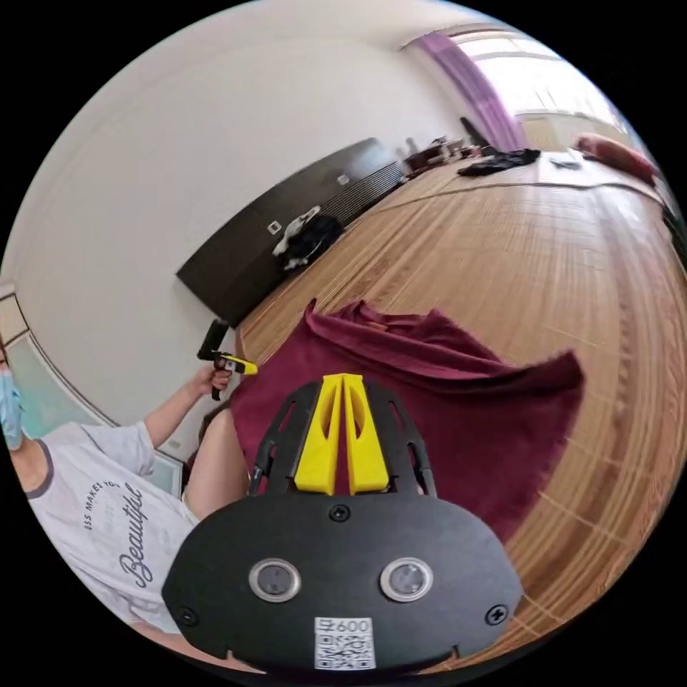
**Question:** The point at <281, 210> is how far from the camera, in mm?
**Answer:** 1299 millimetres

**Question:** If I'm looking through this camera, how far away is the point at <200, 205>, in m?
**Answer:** 1.048 metres

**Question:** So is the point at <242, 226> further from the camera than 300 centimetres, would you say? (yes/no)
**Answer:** no

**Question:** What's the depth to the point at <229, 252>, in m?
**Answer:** 1.252 metres

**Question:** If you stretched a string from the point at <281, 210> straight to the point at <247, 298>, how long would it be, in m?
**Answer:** 0.741 metres

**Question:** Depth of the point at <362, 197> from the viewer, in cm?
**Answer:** 151.3 centimetres

